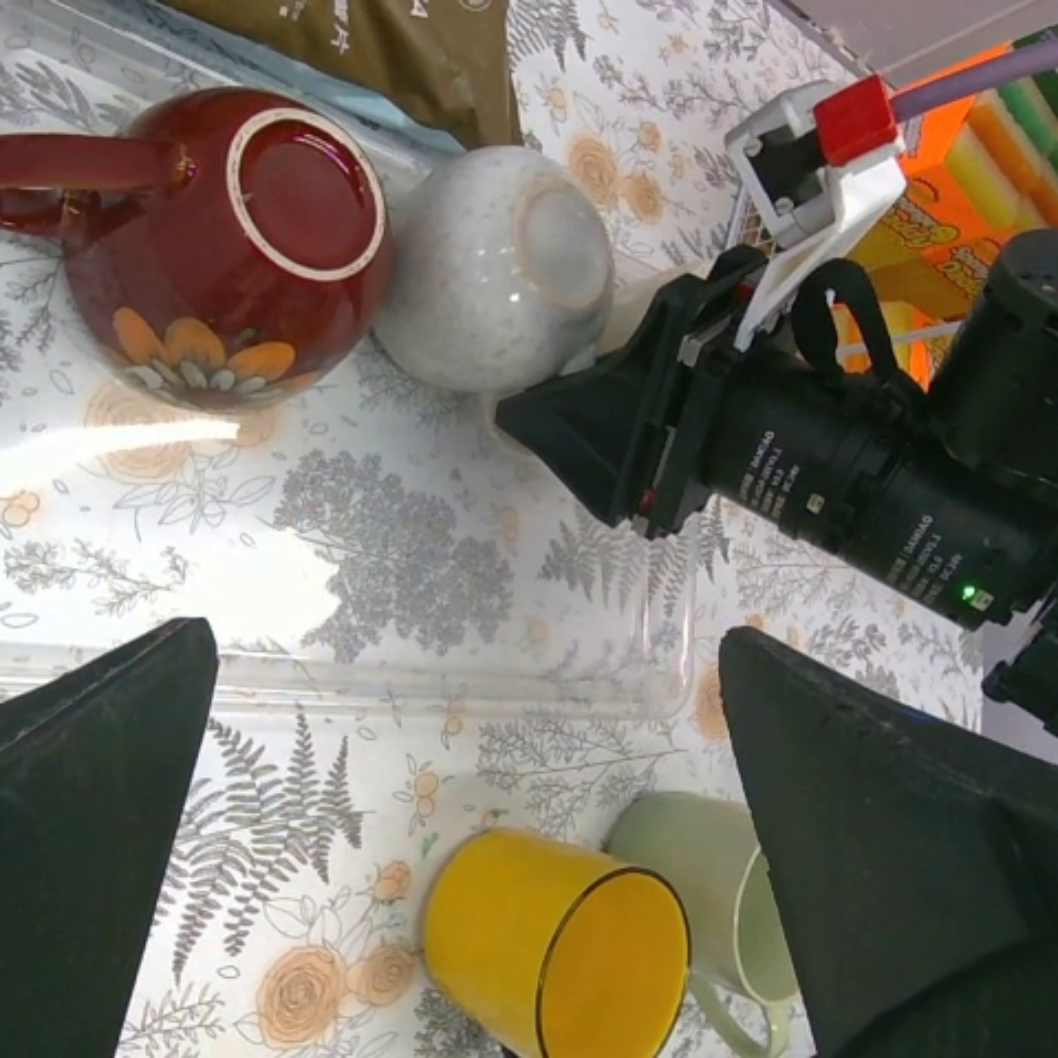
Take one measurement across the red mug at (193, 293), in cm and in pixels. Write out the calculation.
Actual size ≈ 9.7 cm
Edge pixels: (153, 108), (219, 408)
Size in pixels = sqrt((219 - 153)^2 + (408 - 108)^2) = 307 px
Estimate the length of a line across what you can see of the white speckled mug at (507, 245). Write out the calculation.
Actual size ≈ 9.7 cm
Edge pixels: (474, 391), (529, 150)
Size in pixels = sqrt((529 - 474)^2 + (391 - 150)^2) = 247 px
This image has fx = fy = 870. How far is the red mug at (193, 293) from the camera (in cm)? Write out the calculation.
Distance = focal length * actual size / size in pixels = 870 * 9.7 / 307 = 27.5 cm
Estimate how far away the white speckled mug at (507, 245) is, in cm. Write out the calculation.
Distance = focal length * actual size / size in pixels = 870 * 9.7 / 247 = 34.2 cm
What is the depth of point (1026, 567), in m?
0.256
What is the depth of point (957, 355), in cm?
24.5
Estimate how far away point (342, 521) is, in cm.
37.1
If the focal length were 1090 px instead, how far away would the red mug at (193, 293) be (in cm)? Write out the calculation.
Distance = focal length * actual size / size in pixels = 1090 * 9.7 / 307 = 34.4 cm
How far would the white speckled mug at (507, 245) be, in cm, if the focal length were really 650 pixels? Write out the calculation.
Distance = focal length * actual size / size in pixels = 650 * 9.7 / 247 = 25.5 cm
